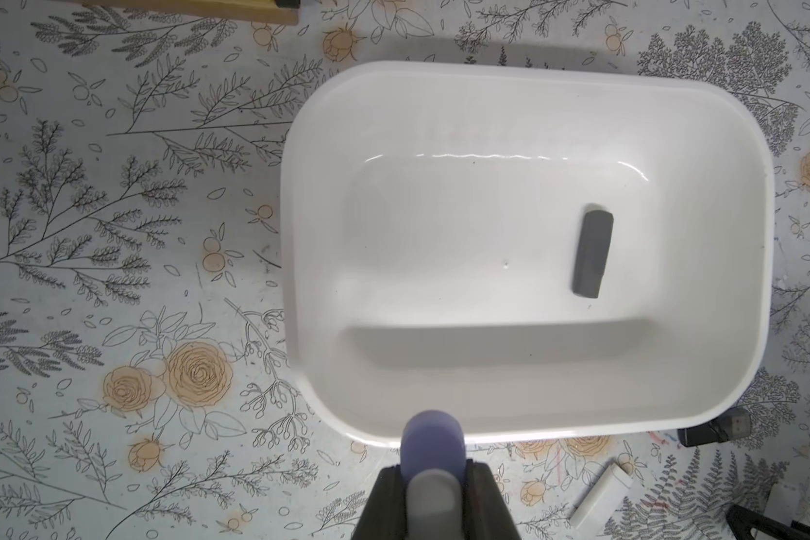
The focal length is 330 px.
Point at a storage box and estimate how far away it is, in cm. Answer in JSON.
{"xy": [295, 242], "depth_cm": 15.2}
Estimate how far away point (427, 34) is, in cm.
20.0
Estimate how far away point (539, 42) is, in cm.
20.7
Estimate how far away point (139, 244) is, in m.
0.191
